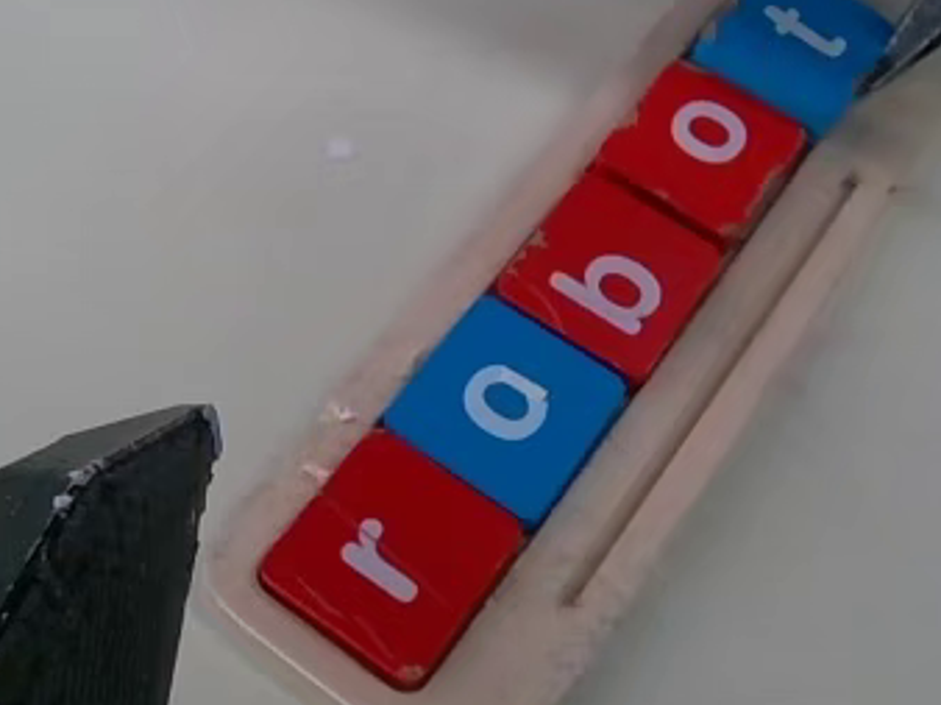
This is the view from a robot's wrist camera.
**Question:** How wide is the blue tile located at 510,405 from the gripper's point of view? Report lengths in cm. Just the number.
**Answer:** 3.2

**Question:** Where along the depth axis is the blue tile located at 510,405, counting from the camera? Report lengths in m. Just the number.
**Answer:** 0.187

